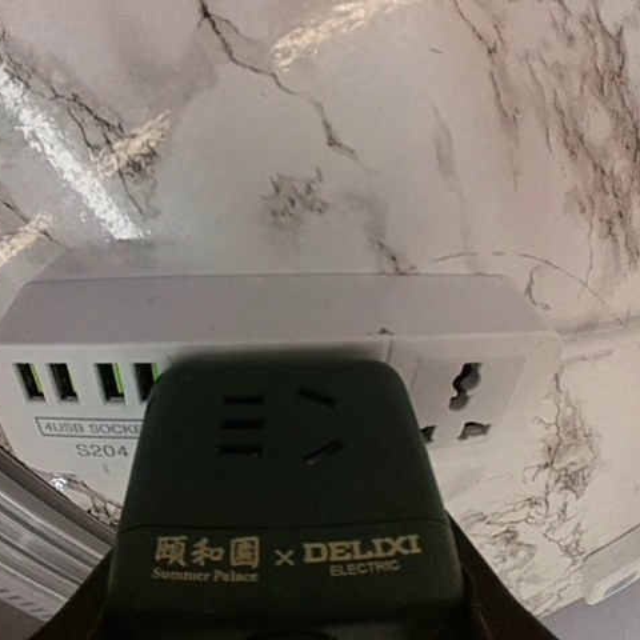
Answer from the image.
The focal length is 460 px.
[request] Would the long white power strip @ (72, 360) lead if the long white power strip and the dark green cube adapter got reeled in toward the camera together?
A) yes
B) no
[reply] B
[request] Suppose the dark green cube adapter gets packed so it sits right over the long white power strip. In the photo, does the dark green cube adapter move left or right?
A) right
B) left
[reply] B
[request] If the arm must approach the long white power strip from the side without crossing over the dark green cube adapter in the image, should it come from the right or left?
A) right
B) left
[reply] B
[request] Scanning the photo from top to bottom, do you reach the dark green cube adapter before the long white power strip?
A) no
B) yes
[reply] A
